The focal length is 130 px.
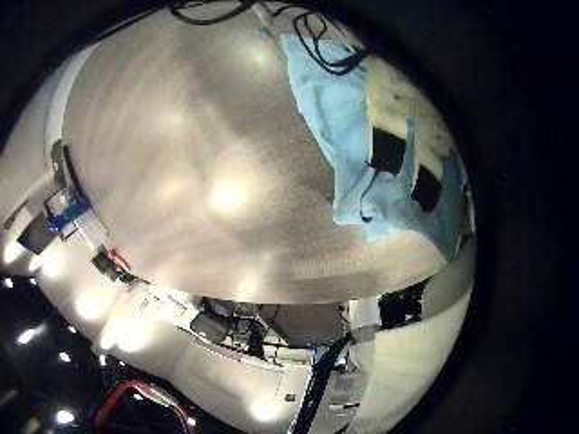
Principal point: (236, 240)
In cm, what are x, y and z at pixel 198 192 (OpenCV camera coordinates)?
(-5.8, -7.5, 19.9)

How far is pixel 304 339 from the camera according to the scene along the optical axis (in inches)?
101.23

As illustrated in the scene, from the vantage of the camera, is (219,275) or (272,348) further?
(272,348)

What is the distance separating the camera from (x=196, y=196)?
0.205 m

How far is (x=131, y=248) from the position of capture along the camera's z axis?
19.77 inches

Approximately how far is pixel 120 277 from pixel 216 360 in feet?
13.621

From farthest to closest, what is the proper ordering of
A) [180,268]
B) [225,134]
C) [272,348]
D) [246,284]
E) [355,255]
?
[272,348], [180,268], [246,284], [355,255], [225,134]

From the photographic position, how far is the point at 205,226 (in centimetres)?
24.2

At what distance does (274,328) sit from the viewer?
261.2 centimetres

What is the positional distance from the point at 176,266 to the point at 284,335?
11.458 feet

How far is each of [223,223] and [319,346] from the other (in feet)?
13.647

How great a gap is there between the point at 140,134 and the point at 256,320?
1800mm

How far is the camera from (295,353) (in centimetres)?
288.7

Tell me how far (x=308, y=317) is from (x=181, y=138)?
8.260 feet

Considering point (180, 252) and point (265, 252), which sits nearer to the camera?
point (265, 252)

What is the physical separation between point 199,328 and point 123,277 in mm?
3652

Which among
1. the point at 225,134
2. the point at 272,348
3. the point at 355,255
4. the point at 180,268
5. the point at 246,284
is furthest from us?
the point at 272,348

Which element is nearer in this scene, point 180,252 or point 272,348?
point 180,252

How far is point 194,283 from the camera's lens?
0.432 m

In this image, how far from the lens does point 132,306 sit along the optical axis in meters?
3.285

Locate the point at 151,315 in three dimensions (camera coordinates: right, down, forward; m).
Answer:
(-2.662, 2.366, 3.492)

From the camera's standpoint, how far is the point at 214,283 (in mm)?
374

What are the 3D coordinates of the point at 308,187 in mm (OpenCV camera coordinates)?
(84, -62, 138)
